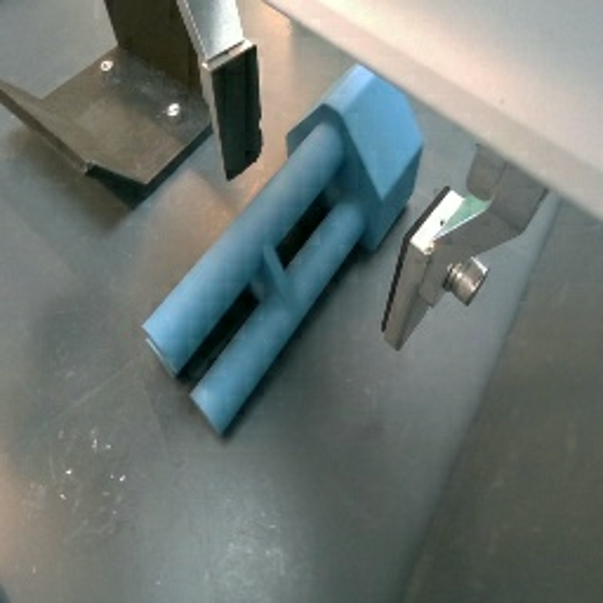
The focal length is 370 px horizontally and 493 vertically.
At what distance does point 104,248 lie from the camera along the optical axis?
21.4cm

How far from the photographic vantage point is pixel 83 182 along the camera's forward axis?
0.784ft

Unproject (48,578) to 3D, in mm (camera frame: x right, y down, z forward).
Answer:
(-96, 81, 142)

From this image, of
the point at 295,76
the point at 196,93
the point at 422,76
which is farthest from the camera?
the point at 295,76

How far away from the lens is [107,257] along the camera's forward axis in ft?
0.691

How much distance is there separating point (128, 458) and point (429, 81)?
0.522 ft

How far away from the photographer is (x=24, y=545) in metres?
0.147

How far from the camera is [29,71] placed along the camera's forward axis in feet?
0.977

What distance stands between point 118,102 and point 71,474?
198 millimetres

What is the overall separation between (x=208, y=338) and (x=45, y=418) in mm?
79

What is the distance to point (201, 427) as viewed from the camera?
0.166 metres

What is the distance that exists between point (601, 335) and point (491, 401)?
4.4cm

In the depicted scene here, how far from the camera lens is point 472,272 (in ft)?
0.346

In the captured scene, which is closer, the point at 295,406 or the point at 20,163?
the point at 295,406

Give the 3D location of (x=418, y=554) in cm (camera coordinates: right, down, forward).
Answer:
(4.8, 7.4, 14.2)

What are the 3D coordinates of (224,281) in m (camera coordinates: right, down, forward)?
(-0.028, -0.006, 0.145)

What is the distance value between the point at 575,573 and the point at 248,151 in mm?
164

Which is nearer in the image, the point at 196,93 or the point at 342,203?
the point at 342,203

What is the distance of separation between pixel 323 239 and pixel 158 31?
0.574 feet

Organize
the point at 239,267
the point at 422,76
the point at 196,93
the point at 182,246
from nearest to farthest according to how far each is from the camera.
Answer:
the point at 422,76 → the point at 239,267 → the point at 182,246 → the point at 196,93

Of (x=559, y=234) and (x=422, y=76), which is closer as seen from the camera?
(x=422, y=76)

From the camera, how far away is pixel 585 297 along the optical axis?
15.6 centimetres

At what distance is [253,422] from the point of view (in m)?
0.167
